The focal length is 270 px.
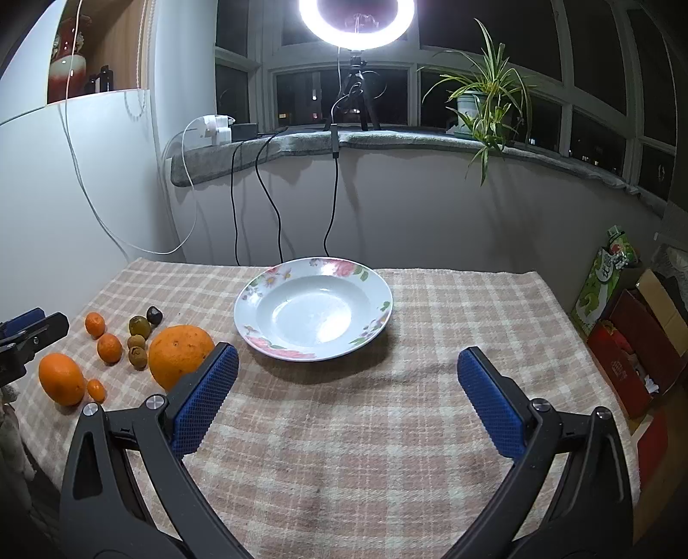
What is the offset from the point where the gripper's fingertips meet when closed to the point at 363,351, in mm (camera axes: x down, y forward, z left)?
(46, 137, -17)

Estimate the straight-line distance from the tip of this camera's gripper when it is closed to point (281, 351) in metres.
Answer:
0.127

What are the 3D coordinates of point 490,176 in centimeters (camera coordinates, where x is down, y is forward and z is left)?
(-19.6, 46.3, -29.7)

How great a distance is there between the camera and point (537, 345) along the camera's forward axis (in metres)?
0.247

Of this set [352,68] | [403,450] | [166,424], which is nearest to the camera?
[166,424]

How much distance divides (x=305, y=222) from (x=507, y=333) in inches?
17.63

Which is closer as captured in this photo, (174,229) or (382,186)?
(382,186)

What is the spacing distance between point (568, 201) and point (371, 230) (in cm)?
49.7

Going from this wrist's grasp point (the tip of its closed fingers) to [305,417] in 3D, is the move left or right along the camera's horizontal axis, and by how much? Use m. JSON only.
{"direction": "left", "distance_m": 0.036}

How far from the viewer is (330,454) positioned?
0.169 metres

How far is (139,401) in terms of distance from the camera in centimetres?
18.9

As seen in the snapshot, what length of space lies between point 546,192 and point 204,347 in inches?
26.81

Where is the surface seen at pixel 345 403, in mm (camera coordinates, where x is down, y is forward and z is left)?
(116, 214, 0)

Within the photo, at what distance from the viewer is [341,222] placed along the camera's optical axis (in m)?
0.558

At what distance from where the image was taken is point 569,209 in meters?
0.460

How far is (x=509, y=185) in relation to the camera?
1.523 feet

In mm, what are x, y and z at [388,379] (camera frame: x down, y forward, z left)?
(101, 231, -39)

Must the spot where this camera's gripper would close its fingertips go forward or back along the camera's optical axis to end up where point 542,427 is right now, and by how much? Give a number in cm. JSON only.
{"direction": "back", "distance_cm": 7.8}

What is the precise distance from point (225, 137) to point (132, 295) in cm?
37.7

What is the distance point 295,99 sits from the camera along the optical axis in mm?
1085

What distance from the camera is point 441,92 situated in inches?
37.47

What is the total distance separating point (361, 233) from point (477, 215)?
0.849 ft

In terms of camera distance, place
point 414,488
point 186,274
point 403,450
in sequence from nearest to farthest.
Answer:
1. point 414,488
2. point 403,450
3. point 186,274

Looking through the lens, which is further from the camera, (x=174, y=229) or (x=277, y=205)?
(x=174, y=229)

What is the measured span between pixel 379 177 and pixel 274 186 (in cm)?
22.0

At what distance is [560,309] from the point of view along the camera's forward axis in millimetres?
287

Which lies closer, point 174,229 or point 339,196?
point 339,196
